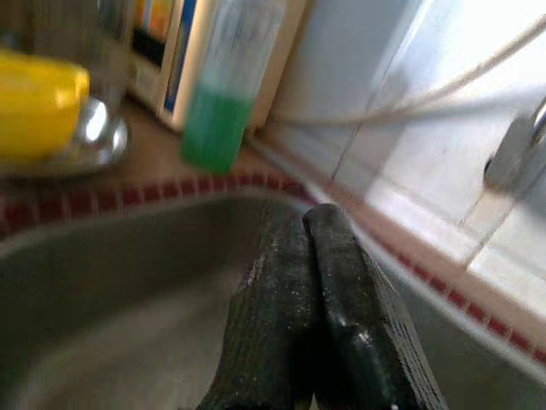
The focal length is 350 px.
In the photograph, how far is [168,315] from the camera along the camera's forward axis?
13.98 inches

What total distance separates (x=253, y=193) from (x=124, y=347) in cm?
19.4

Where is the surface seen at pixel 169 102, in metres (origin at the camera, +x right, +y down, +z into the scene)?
(-0.108, -0.102, 0.359)

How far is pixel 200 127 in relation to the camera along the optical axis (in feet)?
1.065

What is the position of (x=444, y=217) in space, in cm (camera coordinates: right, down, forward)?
(19.2, 1.9, 37.9)

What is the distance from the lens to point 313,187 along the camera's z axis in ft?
1.292

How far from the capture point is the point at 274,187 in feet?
1.275

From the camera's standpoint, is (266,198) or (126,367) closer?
(126,367)

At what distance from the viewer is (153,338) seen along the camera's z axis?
1.097 ft

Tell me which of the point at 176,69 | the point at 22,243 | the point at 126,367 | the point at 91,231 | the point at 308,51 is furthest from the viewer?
the point at 308,51

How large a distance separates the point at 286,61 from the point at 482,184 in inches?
10.57

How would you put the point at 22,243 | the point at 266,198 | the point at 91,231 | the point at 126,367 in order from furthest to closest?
1. the point at 266,198
2. the point at 126,367
3. the point at 91,231
4. the point at 22,243

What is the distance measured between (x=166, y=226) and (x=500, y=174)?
11.56 inches

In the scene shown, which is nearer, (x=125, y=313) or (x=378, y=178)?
(x=125, y=313)

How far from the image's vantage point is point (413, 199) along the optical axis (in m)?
0.395

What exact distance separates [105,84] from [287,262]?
39.0 cm

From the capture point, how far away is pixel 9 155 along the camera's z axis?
21.8 centimetres

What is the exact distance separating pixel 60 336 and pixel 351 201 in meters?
0.323

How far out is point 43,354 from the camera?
272mm

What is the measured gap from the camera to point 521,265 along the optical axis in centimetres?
34.2

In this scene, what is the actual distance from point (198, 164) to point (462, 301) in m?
0.282

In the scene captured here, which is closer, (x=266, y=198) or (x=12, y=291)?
(x=12, y=291)

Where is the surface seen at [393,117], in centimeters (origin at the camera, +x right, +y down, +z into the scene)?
(14.1, -9.6, 39.4)
